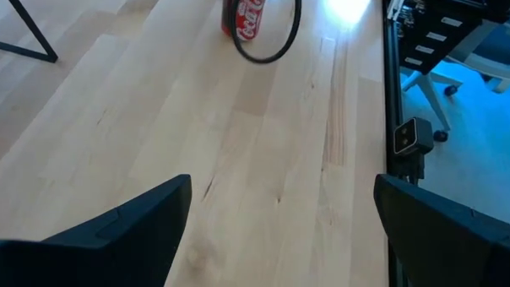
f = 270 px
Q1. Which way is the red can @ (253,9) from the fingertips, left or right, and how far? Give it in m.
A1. 0.013 meters left

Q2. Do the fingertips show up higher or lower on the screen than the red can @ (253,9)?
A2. lower

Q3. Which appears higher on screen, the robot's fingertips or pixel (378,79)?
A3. pixel (378,79)

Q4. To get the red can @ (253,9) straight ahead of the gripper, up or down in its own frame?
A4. up

